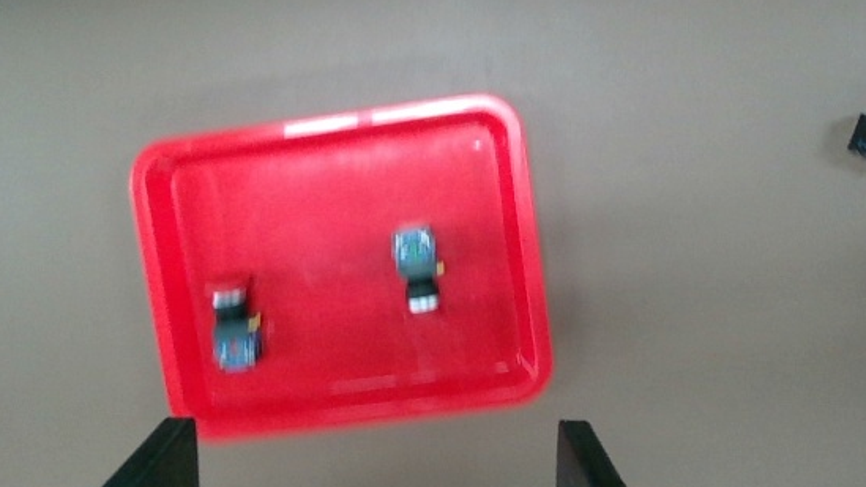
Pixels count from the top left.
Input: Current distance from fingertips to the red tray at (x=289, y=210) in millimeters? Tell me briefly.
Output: The gap from the gripper tips to the red tray at (x=289, y=210) is around 391 mm.
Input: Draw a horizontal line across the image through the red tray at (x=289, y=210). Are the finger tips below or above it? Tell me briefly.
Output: In the image, the finger tips are below the red tray at (x=289, y=210).
